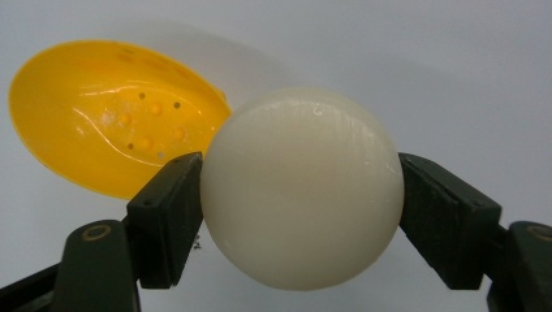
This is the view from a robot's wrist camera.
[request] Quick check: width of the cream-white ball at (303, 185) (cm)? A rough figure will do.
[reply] Approximately 6 cm
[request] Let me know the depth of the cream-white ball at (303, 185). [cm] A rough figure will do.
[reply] Approximately 7 cm
